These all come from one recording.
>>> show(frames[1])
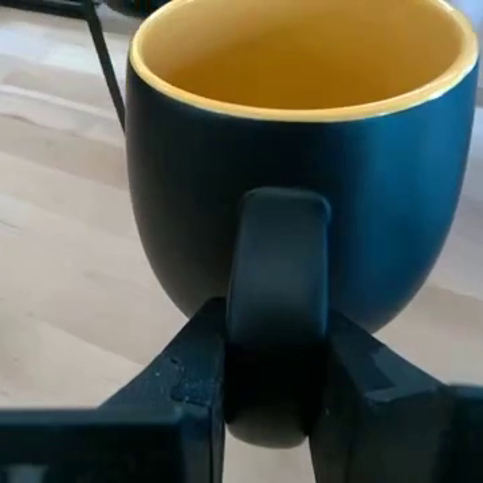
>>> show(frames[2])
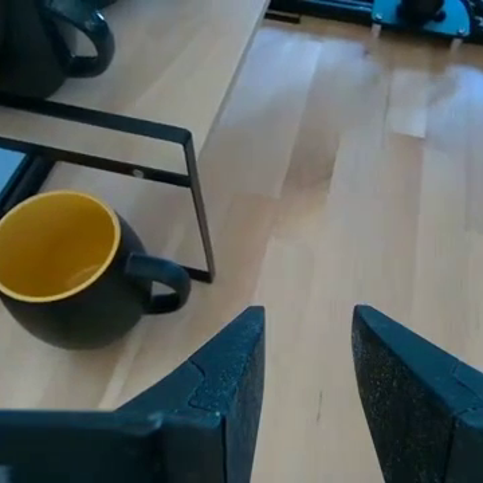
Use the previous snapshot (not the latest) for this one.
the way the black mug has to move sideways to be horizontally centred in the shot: left.
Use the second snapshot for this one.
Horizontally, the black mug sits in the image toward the left.
